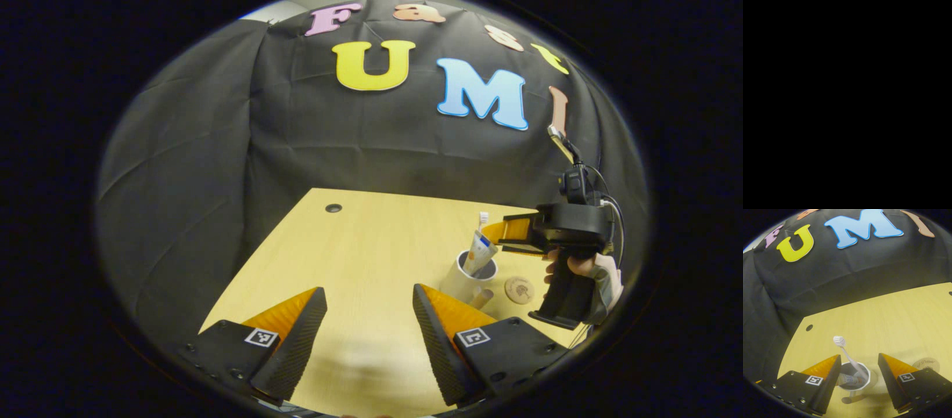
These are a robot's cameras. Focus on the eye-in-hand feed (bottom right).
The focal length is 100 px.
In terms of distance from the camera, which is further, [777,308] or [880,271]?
[777,308]

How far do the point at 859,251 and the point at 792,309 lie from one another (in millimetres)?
768

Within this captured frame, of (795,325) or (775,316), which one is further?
(795,325)

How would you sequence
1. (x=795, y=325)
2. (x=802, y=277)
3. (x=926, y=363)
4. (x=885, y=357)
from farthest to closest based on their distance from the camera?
(x=795, y=325), (x=802, y=277), (x=926, y=363), (x=885, y=357)

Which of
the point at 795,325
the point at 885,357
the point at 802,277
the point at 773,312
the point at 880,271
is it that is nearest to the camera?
the point at 885,357

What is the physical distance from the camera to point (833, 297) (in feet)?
2.120

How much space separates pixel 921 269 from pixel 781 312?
3.749ft

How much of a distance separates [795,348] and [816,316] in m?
0.301

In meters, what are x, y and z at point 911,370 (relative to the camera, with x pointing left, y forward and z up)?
(-0.072, 0.072, -0.072)

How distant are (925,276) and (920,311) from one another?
0.293 m

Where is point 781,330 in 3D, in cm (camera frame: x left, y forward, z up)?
(67.1, 79.0, -17.6)

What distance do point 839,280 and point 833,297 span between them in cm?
14.3

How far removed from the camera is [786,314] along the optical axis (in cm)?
78.8

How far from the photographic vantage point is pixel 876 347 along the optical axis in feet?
0.936

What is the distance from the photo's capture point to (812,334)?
0.496 m

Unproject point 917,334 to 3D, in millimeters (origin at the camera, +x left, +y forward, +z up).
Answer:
(-226, 242, -71)

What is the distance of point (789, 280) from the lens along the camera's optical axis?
609 millimetres

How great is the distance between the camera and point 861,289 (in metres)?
0.552

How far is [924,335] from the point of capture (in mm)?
224

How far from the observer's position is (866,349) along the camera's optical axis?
0.975 feet

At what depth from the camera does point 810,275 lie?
0.562m

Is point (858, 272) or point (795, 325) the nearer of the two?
point (858, 272)

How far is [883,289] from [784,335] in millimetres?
968
